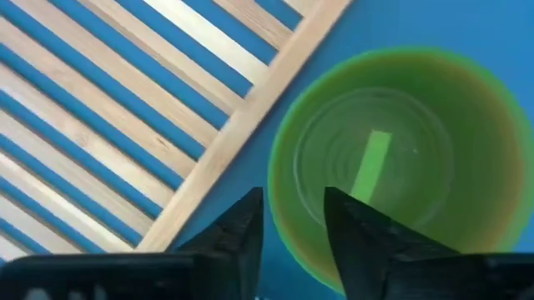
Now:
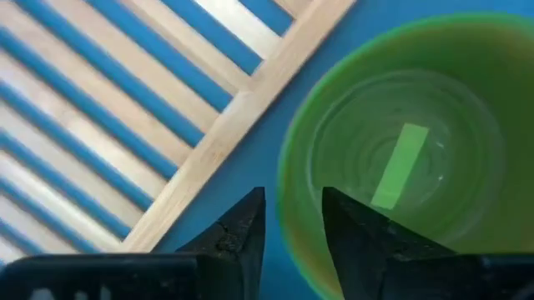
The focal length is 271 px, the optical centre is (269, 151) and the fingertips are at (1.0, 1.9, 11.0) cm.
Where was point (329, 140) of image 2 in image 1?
[312, 149]
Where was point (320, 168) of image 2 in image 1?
[305, 171]
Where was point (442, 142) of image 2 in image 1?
[404, 145]
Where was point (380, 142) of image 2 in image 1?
[352, 147]
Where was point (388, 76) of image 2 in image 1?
[355, 92]
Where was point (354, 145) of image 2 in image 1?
[333, 152]
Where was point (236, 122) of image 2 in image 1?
[233, 137]
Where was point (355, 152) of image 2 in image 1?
[335, 159]
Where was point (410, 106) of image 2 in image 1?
[375, 116]
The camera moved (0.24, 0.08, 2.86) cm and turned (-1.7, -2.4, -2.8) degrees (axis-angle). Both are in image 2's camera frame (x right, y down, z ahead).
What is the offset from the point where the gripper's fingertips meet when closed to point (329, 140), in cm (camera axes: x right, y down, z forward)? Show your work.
Same point in image 1: (312, 149)
Lens distortion: small
Without the rotation = (312, 149) rotated by (1.7, 2.4, 2.8) degrees = (324, 143)
Parallax in x = 324 - 329 = -5 px, too small to triangulate
Depth ≈ 14.6 cm
Right of the camera = (x - centre x) * depth / focal length = (329 - 269) * 14.6 / 271 = 3.2 cm
Down from the camera = (y - centre y) * depth / focal length = (140 - 151) * 14.6 / 271 = -0.6 cm
Offset = (right, down, depth) - fingertips = (3.2, -0.6, 14.6) - (1.0, 1.9, 11.0) = (2.2, -2.5, 3.6) cm
Between the fingers? no
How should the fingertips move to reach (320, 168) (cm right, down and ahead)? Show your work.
Same point in image 1: (305, 171)
Lens distortion: small
Without the rotation = (305, 171) rotated by (1.7, 2.4, 2.8) degrees = (316, 165)
Parallax in x = 316 - 320 = -4 px, too small to triangulate
Depth ≈ 14.8 cm
Right of the camera = (x - centre x) * depth / focal length = (320 - 269) * 14.8 / 271 = 2.8 cm
Down from the camera = (y - centre y) * depth / focal length = (168 - 151) * 14.8 / 271 = 0.9 cm
Offset = (right, down, depth) - fingertips = (2.8, 0.9, 14.8) - (1.0, 1.9, 11.0) = (1.8, -1.0, 3.8) cm
Between the fingers? no
